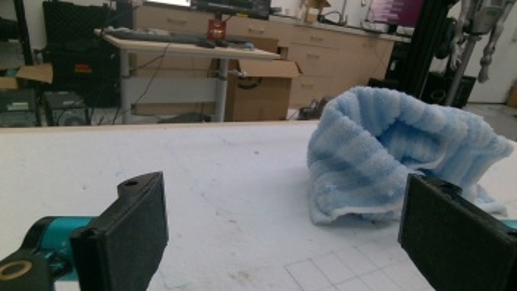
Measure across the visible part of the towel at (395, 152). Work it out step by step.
Real size ≈ 16.7 cm
Edge pixels: (307, 156), (511, 147)
Apparent size = √((511 − 307)² + (156 − 147)²) = 204 px
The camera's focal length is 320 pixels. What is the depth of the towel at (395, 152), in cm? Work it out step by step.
Depth = focal length × real size ÷ apparent size = 320 × 16.7 ÷ 204 = 26.2 cm
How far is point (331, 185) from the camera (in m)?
0.25
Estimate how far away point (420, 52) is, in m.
2.18
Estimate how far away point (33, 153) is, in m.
0.29
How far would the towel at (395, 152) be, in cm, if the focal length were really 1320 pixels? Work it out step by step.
Depth = focal length × real size ÷ apparent size = 1320 × 16.7 ÷ 204 = 108.1 cm
